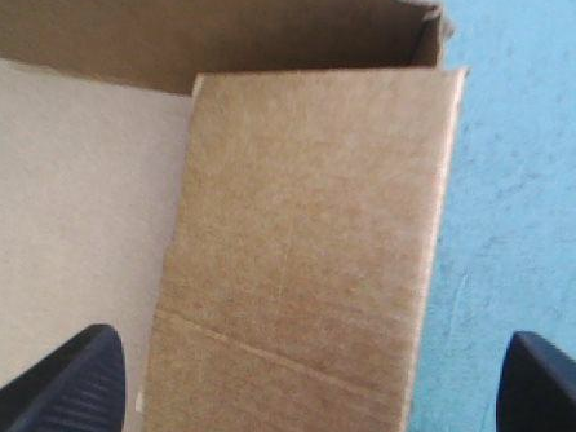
The gap between the jaw tips and the box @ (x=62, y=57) is about 18.2 centimeters.
